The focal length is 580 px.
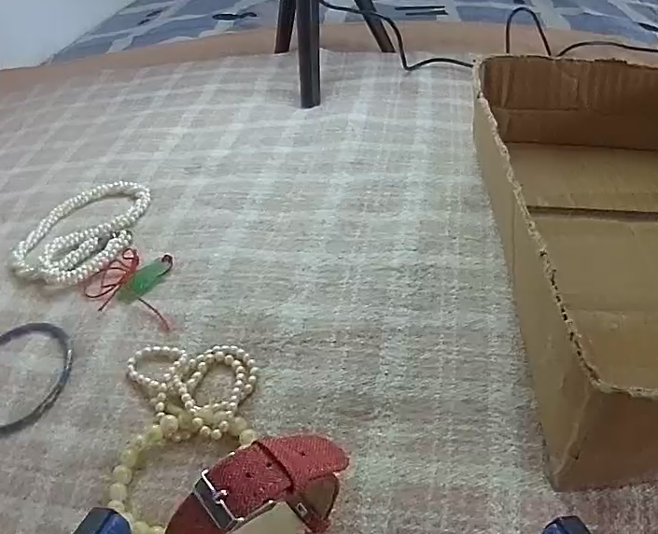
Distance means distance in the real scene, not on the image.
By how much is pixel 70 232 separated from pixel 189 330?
14.6 centimetres

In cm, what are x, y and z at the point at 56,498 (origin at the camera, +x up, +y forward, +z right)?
(-9.3, 20.7, -11.5)

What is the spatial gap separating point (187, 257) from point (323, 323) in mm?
96

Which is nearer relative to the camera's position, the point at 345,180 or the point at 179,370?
the point at 179,370

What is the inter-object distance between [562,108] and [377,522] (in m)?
0.287

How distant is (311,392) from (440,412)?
54 millimetres

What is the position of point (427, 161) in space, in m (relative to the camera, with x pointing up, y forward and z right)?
(0.069, 0.366, 0.063)

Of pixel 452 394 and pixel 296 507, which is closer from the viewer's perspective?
pixel 296 507

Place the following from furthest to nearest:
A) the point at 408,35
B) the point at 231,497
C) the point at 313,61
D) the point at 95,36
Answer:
the point at 95,36, the point at 408,35, the point at 313,61, the point at 231,497

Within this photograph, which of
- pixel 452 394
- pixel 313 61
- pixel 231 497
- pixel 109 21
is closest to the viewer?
pixel 231 497

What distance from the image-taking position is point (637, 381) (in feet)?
0.694

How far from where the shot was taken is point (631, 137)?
13.80 inches

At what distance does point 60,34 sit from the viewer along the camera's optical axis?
0.829 metres

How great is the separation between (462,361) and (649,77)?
0.247 m

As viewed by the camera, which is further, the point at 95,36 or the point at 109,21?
the point at 109,21

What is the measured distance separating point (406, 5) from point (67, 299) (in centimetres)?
63.4

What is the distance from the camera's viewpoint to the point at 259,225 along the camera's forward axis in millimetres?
329

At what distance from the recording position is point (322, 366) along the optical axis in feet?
0.804

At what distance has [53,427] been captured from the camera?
0.235m

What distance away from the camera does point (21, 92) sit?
606 mm

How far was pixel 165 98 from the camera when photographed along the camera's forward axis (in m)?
0.502

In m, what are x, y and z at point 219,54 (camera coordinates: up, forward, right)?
(0.229, 0.578, -0.114)

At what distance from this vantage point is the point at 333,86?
0.478 m
